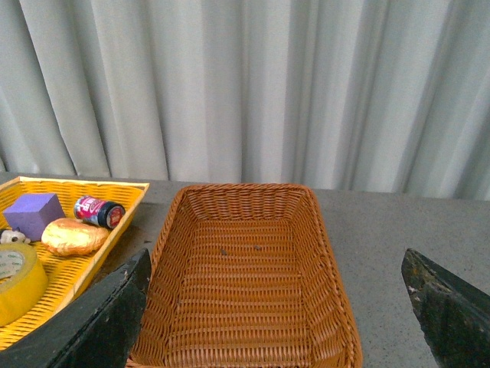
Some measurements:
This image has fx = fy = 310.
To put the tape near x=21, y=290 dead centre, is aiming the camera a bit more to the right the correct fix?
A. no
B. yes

A

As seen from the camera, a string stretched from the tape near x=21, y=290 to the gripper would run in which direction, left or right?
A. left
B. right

B

